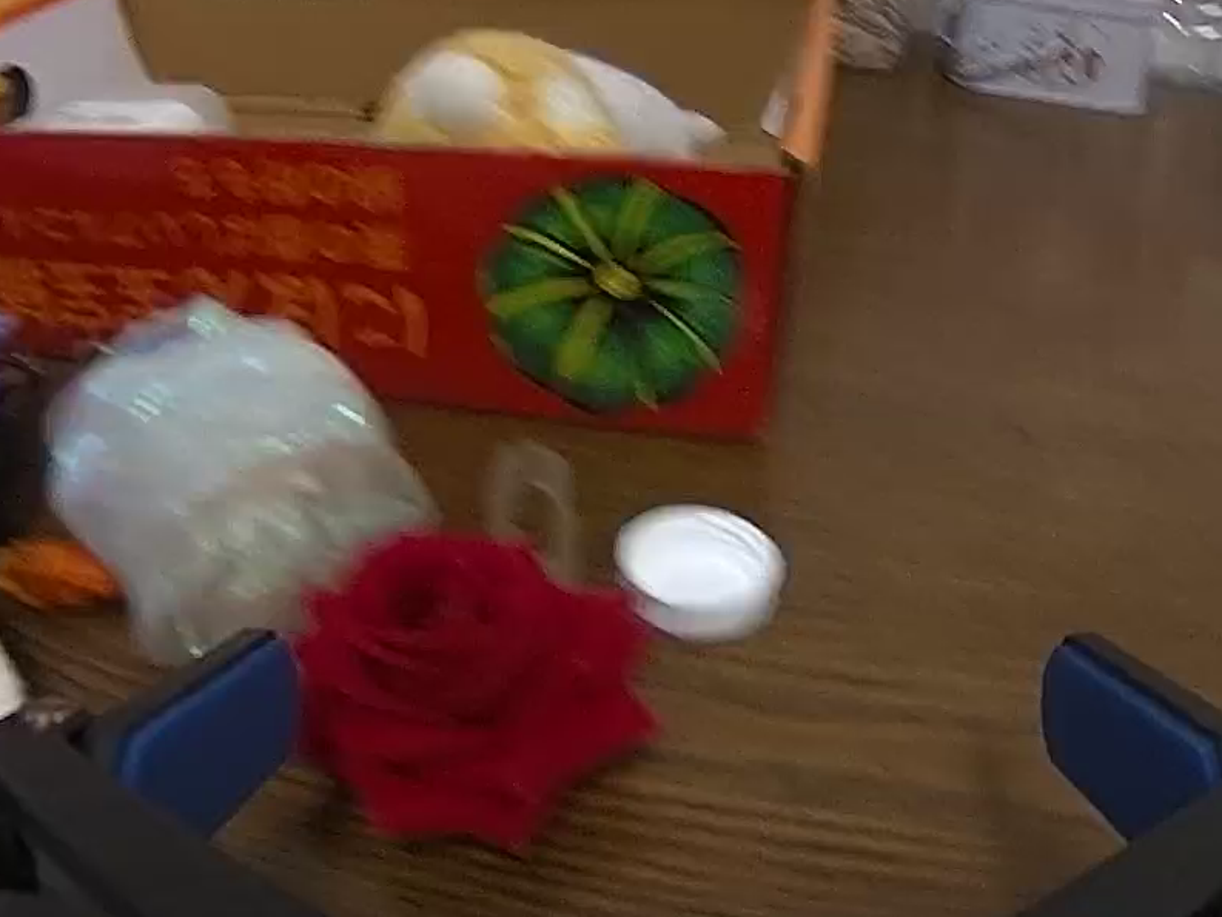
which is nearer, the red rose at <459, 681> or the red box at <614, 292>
the red rose
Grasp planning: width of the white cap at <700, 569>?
around 3.2 centimetres
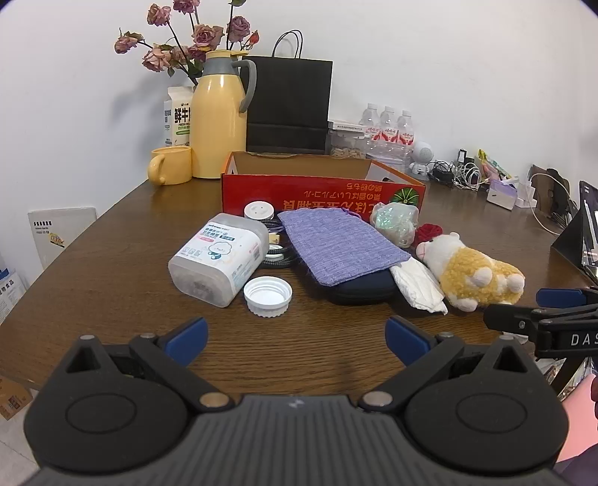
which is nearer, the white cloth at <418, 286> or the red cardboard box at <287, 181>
the white cloth
